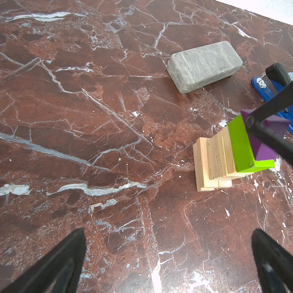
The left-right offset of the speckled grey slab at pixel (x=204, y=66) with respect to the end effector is 7 cm to the right.
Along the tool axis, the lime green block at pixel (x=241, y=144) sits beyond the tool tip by 11 cm.
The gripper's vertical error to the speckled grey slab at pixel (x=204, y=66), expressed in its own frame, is 7 cm up.
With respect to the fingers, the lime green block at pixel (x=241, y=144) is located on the right.
